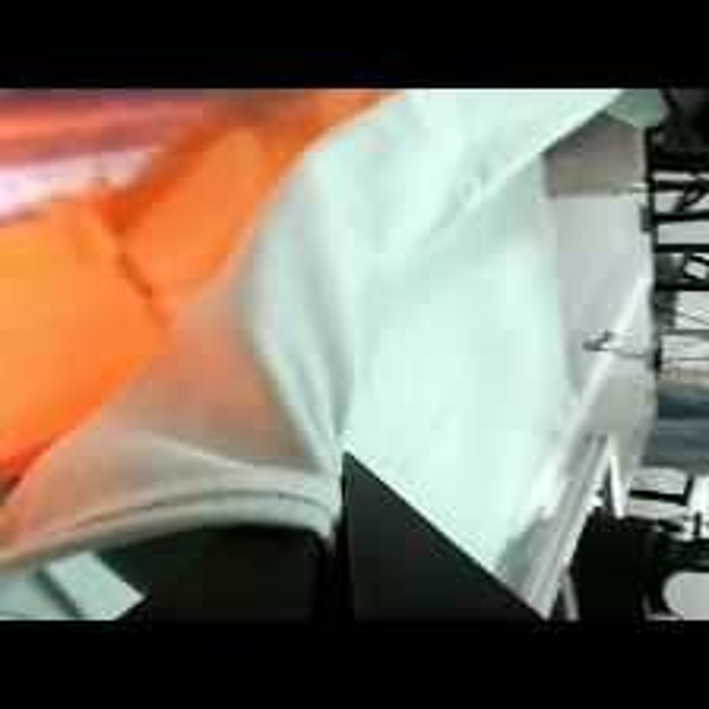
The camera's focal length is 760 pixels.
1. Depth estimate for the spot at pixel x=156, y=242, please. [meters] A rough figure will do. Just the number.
0.30
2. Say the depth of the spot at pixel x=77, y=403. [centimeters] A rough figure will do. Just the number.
27
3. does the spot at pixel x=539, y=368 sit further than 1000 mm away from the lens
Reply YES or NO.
NO
